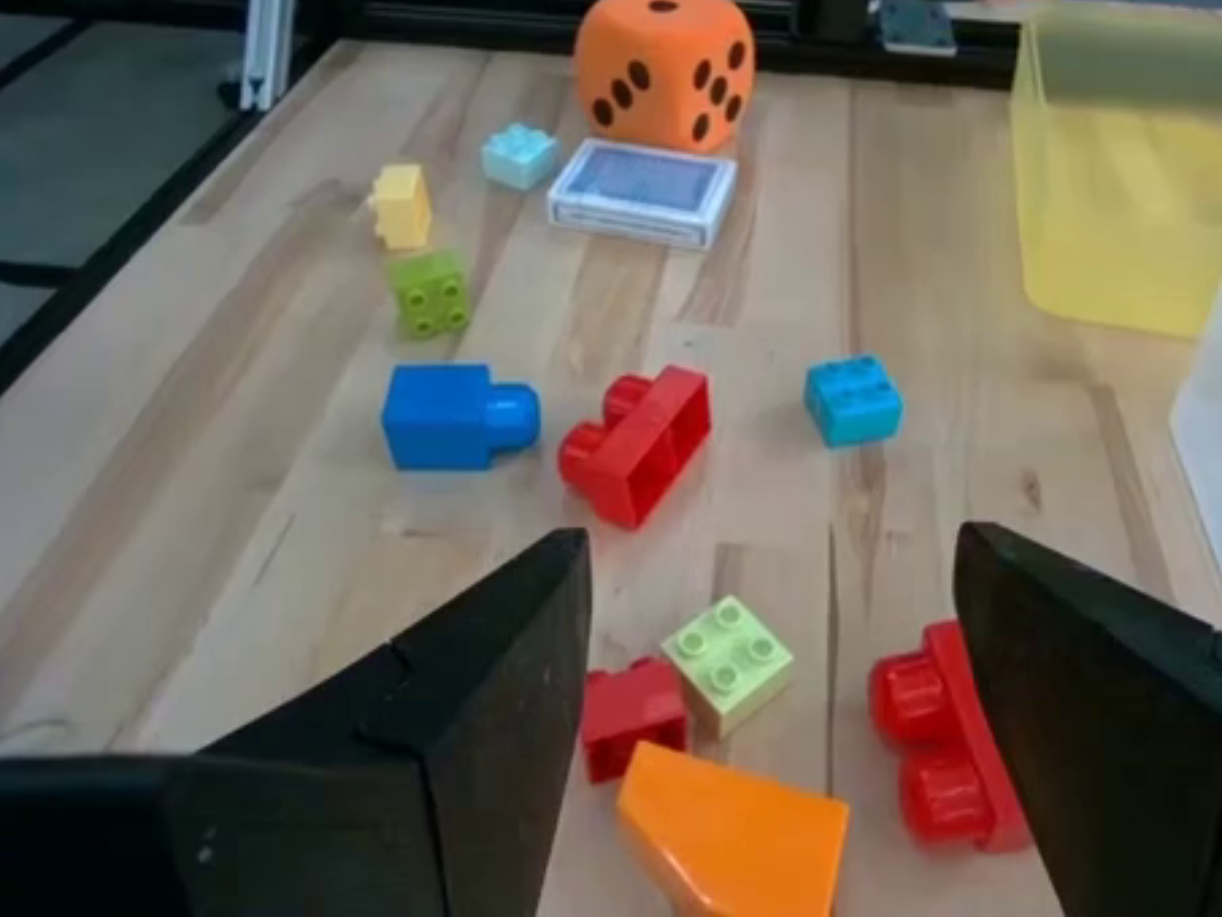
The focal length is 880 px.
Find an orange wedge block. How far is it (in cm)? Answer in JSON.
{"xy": [728, 837], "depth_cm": 23.6}
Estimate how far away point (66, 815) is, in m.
0.033
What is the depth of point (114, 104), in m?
2.579
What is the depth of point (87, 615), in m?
0.309
